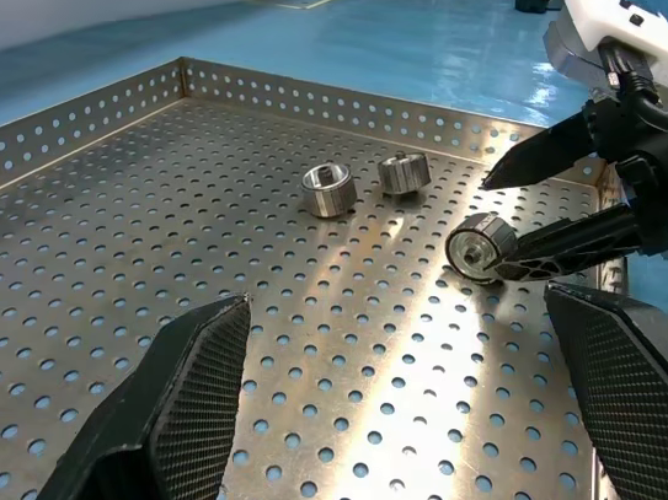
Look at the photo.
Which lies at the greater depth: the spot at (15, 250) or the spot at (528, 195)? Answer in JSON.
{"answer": "spot at (528, 195)"}
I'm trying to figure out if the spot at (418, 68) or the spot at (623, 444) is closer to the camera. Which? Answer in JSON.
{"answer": "spot at (623, 444)"}
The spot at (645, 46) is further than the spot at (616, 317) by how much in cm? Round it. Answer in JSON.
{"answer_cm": 8}
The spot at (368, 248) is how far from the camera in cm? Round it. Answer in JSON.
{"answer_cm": 30}
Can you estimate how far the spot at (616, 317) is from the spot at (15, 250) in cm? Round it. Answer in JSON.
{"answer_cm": 32}
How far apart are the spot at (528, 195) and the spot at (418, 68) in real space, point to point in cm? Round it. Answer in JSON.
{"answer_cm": 34}
